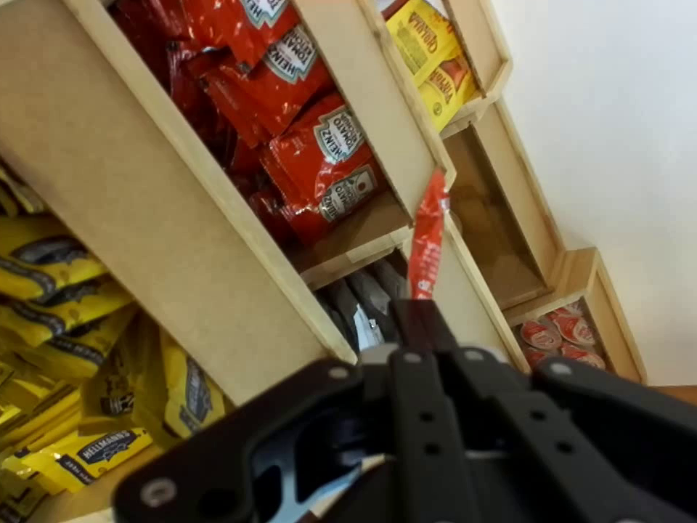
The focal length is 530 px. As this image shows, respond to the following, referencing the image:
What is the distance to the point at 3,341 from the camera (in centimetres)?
11.7

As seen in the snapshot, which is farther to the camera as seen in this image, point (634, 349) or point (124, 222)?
point (634, 349)

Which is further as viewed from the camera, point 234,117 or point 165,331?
point 234,117

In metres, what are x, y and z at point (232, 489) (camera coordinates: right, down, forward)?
(-0.019, 0.037, 0.086)

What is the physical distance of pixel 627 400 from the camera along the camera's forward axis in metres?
0.11

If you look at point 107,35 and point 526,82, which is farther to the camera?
point 526,82

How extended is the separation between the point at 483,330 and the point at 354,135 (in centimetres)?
15.6

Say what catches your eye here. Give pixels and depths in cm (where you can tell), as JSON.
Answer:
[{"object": "red packets", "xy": [297, 163], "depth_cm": 24.7}, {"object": "sachet", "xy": [427, 236]}]

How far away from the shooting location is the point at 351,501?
0.282 feet

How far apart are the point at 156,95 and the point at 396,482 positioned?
0.386 ft

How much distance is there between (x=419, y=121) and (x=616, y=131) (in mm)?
176

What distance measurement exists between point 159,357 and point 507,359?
0.865 feet

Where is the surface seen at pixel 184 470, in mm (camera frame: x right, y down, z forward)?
(-28, 35, 88)

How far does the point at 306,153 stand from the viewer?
24.6 cm

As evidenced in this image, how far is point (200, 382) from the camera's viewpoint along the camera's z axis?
0.17 metres

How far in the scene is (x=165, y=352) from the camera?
6.30 inches

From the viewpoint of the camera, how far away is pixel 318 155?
248mm

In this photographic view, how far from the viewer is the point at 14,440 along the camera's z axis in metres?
0.21
